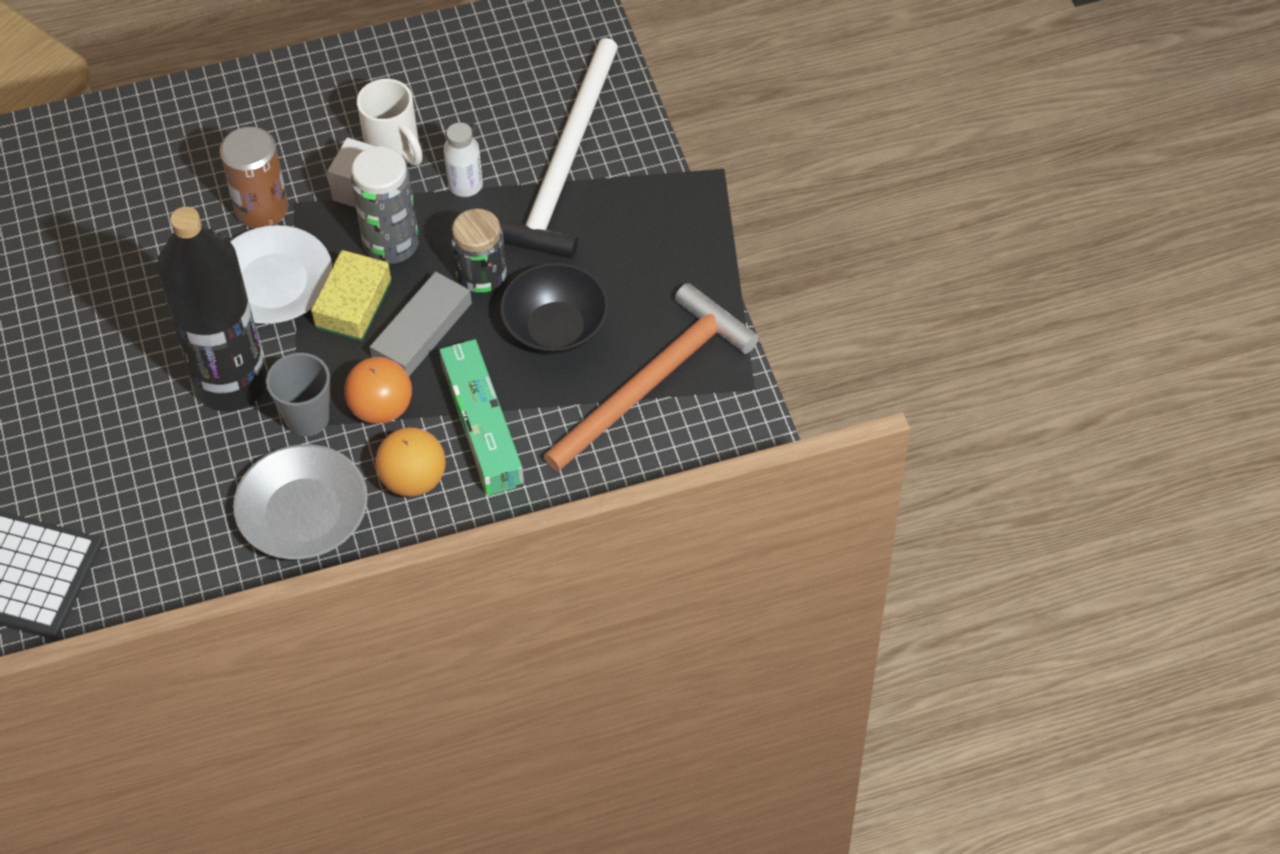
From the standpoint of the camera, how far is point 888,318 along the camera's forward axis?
3.953 m

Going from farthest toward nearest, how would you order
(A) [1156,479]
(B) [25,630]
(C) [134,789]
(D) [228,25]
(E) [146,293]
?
(D) [228,25]
(A) [1156,479]
(E) [146,293]
(B) [25,630]
(C) [134,789]

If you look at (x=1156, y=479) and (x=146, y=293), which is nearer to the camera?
(x=146, y=293)

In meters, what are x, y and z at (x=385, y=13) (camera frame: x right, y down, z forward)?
(-0.452, -0.735, 4.329)

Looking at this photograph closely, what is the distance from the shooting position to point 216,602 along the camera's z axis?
2267 mm

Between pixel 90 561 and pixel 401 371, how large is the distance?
40.9cm

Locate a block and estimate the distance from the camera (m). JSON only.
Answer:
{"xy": [422, 322], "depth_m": 2.869}

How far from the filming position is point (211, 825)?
2.603 m

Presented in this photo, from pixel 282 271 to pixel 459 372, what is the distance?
28.5 cm

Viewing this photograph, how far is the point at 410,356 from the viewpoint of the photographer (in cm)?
284.3

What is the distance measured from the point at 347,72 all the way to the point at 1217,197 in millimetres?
1650

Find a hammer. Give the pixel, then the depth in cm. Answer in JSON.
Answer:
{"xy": [562, 165], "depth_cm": 299.9}

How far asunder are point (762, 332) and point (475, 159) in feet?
3.524

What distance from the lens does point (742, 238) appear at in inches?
159.27

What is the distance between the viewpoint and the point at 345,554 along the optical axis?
273.3 cm

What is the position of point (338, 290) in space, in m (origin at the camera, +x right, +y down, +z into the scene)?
(-0.357, -0.162, 2.882)

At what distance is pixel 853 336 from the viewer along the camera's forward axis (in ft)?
12.909

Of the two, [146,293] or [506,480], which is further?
[146,293]

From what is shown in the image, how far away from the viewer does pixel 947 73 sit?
4.233m
